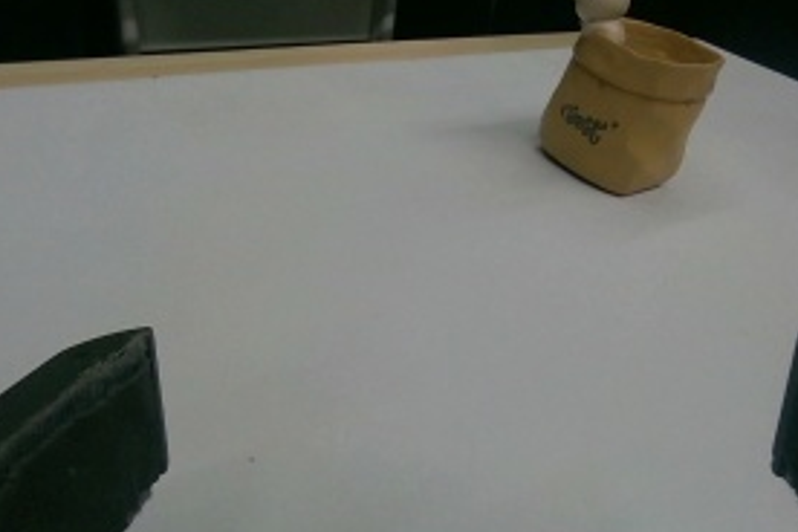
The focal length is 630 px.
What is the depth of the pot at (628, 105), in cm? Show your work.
Real span: about 7.5 cm
Edge pixels: (571, 59), (698, 116)
Apparent span = sqrt((698 - 571)^2 + (116 - 59)^2) = 139 px
Distance from the camera = focal length * real span / apparent span = 630 * 7.5 / 139 = 34.0 cm
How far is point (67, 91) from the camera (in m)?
0.36
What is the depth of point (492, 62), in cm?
52.2
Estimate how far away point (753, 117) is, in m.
0.51
